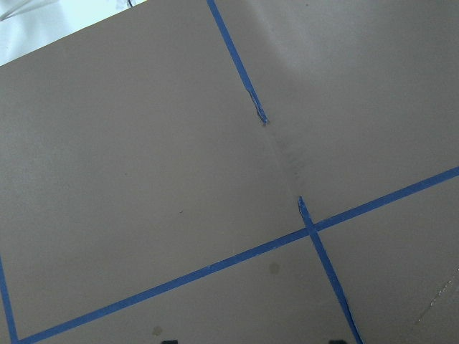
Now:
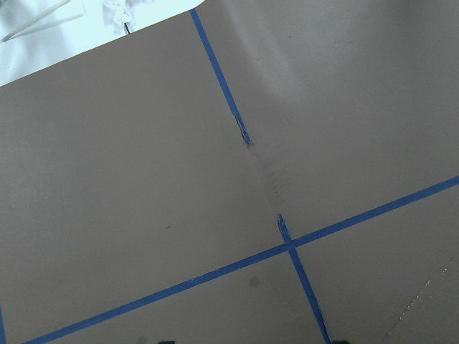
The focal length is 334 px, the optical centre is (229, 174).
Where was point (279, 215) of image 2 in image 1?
[299, 197]
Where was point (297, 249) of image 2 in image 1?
[319, 233]
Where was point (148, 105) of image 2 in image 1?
[156, 83]
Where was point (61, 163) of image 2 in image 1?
[66, 147]
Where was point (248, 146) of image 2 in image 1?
[264, 124]
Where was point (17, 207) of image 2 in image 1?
[22, 194]
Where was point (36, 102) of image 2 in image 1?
[37, 83]
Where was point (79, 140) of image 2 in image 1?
[84, 121]
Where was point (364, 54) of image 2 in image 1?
[389, 22]
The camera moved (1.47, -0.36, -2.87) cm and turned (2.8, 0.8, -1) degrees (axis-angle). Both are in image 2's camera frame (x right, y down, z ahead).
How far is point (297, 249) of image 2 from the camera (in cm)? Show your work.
In image 1: (319, 233)
Lens distortion: small
Corrected for the turn = (319, 233) rotated by (-2.8, -0.8, 1) degrees = (314, 251)
Parallax in x = 314 − 297 = 17 px
Pixels from centre = 314 − 229 = 85 px
Depth = (focal length × move right − pixels from centre × move ahead) ÷ parallax = (334 × 1.47 − 85 × (-2.87)) ÷ 17 = (490.98 − (-243.95)) ÷ 17 = 734.93 ÷ 17 = 43.2 cm
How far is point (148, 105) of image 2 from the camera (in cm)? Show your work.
In image 1: (156, 83)
Lens distortion: small
Corrected for the turn = (156, 83) rotated by (-2.8, -0.8, 1) degrees = (153, 99)
Parallax in y = 99 − 105 = -6 px, too small to triangulate
Depth by eye ≈ 50.6 cm
